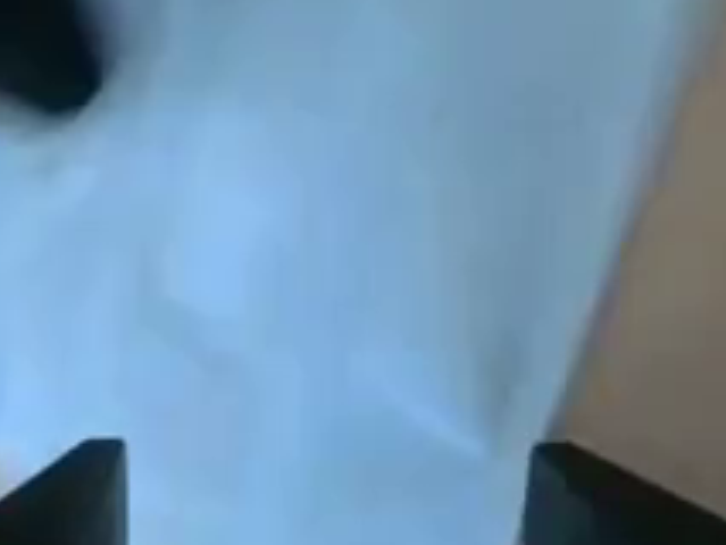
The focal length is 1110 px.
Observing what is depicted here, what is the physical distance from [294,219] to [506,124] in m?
0.026

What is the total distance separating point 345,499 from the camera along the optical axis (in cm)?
12.3

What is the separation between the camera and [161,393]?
13.3 cm

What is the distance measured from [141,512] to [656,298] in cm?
6.8

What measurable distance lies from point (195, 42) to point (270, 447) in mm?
48

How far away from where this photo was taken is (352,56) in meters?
0.119

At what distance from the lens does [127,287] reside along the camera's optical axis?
134mm

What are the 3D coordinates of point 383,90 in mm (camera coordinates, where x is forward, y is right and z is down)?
(118, 2, -19)

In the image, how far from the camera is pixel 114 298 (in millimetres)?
135

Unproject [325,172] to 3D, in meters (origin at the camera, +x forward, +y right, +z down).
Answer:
(0.121, -0.004, -0.011)

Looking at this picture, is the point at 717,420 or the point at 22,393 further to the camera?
the point at 22,393

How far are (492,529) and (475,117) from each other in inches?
1.66

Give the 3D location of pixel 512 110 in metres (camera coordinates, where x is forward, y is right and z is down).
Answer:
(0.112, 0.014, -0.016)

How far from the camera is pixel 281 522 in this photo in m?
0.127

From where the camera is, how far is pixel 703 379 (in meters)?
0.106

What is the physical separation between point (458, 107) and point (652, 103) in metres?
0.019

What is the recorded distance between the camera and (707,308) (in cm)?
10.6

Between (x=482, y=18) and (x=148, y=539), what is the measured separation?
7.4 centimetres

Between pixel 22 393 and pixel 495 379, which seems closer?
pixel 495 379

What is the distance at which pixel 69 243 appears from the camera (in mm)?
138
